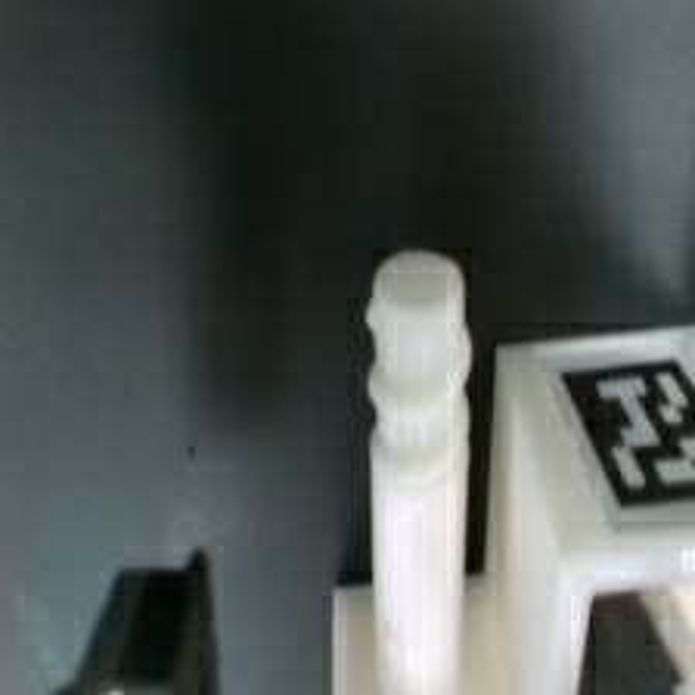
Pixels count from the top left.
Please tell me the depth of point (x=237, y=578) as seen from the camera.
~10.0 cm

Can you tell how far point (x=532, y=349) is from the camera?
~8.6 cm

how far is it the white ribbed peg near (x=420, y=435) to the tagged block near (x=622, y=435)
~3.1 cm

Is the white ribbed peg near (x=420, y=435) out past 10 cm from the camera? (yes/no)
No

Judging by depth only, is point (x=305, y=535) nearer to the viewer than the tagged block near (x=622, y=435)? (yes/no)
No

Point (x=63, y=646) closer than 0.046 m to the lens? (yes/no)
No

